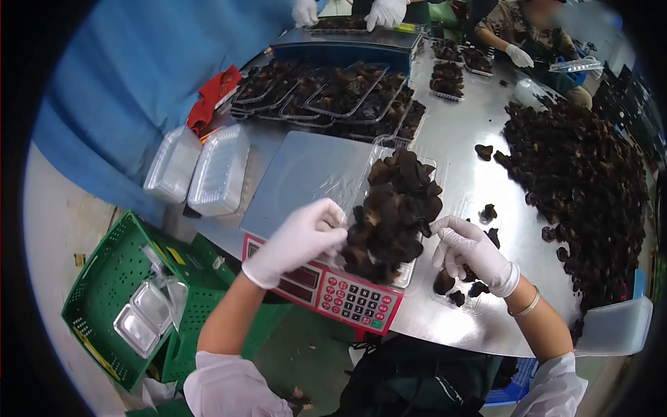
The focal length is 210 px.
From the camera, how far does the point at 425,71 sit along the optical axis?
0.60 metres

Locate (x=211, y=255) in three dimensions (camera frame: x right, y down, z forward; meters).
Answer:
(-0.625, 0.197, 0.807)

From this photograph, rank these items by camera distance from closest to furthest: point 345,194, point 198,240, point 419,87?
point 345,194
point 419,87
point 198,240

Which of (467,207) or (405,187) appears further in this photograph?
(467,207)

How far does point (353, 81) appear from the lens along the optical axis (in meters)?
0.43

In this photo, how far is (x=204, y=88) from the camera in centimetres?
63.8

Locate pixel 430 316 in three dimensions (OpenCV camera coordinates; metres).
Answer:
(0.153, 0.194, 0.344)

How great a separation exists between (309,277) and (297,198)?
131 mm

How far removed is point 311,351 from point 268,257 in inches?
44.70

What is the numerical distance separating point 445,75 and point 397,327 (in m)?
0.73

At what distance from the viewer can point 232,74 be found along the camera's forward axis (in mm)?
703

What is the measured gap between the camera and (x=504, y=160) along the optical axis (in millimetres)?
434

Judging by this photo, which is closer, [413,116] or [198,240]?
[413,116]

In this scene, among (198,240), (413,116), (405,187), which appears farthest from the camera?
(198,240)

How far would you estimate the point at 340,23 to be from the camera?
1.574 ft

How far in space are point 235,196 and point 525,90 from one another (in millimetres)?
1026

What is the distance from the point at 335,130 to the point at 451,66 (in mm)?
507

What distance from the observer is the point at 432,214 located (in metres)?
0.29

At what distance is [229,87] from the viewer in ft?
2.25

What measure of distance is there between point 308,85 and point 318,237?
43.4cm

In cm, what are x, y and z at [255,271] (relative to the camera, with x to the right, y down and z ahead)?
(-10.9, 6.9, 22.4)

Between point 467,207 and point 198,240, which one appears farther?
point 198,240

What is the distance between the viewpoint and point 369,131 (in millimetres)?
456
